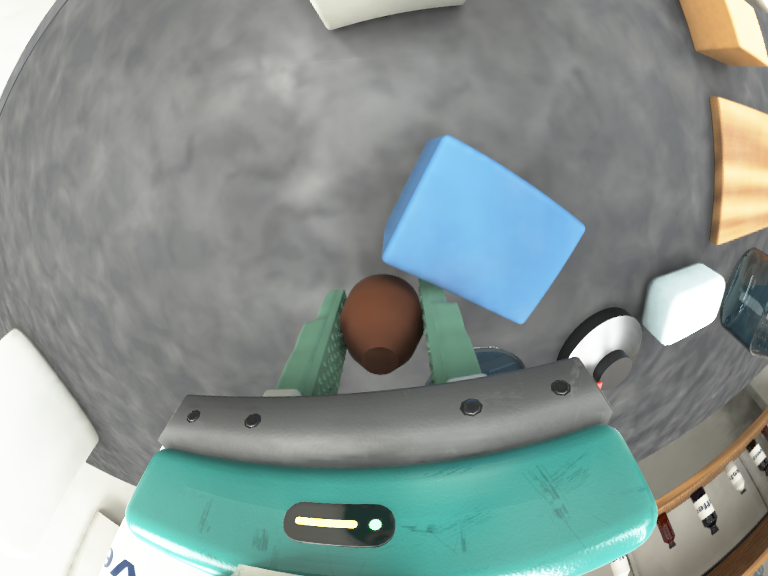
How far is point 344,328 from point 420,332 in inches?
1.25

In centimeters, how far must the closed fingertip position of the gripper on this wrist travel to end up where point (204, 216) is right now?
13.5

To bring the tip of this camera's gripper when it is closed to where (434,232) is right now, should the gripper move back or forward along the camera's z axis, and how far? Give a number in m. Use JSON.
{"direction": "back", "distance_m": 0.036}

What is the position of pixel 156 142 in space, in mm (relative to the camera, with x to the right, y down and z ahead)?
(-160, -102, 144)

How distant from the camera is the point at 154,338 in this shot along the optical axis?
0.22 m

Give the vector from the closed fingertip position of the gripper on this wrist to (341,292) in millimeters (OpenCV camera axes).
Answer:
(-22, -4, -6)

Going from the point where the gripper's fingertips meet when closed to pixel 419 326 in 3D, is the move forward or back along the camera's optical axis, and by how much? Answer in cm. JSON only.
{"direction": "back", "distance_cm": 3.2}

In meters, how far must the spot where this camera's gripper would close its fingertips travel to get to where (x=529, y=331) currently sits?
0.12

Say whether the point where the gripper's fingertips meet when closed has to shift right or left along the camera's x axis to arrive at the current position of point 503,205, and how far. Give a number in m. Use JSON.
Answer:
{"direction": "right", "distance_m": 0.049}

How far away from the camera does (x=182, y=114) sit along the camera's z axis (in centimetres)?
13.7

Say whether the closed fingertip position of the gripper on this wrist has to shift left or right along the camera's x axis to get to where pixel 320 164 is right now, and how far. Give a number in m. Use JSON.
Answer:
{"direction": "left", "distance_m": 0.037}

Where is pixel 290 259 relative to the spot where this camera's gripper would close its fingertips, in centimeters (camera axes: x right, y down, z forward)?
(-6.1, -2.5, 3.0)

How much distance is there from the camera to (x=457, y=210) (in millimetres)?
112

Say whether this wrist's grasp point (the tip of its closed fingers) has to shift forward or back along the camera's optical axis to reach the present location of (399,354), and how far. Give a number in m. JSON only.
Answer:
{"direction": "back", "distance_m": 0.045}

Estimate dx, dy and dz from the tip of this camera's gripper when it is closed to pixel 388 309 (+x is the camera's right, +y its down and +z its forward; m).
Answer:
(0.002, 0.002, -0.040)

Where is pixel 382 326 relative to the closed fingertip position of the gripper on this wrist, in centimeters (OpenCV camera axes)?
(-0.1, 0.8, -4.4)

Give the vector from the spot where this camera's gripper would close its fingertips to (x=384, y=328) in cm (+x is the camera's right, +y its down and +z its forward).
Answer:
(0.0, 0.9, -4.5)

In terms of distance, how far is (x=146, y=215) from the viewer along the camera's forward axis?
6.62 inches

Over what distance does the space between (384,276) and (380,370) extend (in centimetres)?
4.3
